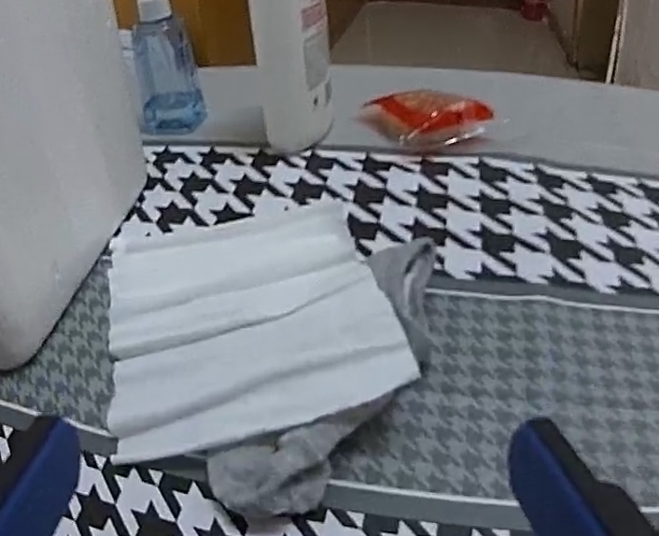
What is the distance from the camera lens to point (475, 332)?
23.8 centimetres

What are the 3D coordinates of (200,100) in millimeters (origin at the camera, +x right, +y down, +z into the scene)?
(-98, -128, 415)

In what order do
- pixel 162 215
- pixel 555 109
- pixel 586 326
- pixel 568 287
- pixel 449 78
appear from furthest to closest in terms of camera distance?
pixel 449 78, pixel 555 109, pixel 162 215, pixel 568 287, pixel 586 326

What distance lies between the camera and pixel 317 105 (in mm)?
360

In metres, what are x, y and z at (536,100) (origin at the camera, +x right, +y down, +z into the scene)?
(0.166, -0.132, 0.421)

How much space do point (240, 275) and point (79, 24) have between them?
15.0 cm

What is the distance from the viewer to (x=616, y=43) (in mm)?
1762

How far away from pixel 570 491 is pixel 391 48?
2.95 meters

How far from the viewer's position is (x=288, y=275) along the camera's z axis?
0.839 feet

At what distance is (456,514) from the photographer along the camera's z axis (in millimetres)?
174

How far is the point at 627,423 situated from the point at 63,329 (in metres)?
0.25

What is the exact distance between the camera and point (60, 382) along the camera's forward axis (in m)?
0.23

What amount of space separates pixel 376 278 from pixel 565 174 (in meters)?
0.18

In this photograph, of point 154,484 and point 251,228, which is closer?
point 154,484

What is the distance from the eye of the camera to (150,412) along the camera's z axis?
0.20 meters

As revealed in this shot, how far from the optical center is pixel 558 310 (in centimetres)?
24.5

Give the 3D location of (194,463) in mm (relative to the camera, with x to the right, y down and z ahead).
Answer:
(-48, 71, 195)

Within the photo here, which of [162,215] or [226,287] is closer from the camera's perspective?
[226,287]

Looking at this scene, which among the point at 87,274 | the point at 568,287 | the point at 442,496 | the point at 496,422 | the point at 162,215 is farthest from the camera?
the point at 162,215

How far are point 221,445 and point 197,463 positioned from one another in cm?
1.7

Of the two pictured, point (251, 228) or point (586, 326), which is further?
point (251, 228)

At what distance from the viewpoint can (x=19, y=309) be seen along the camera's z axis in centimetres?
22.0

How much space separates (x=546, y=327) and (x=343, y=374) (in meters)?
0.10
